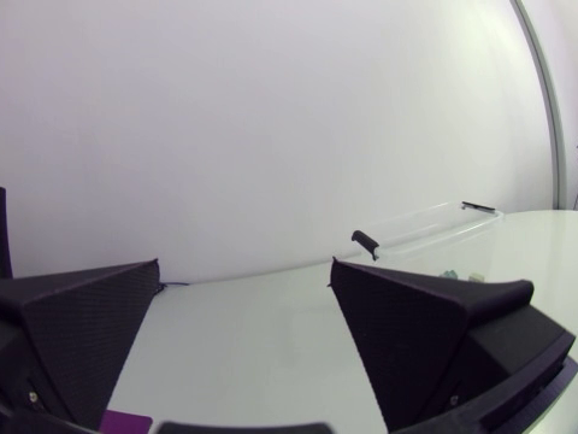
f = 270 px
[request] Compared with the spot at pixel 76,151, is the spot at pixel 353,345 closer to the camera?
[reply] yes
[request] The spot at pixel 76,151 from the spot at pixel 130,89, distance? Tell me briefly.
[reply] Around 305 mm.
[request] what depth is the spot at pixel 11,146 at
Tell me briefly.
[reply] 679 mm.
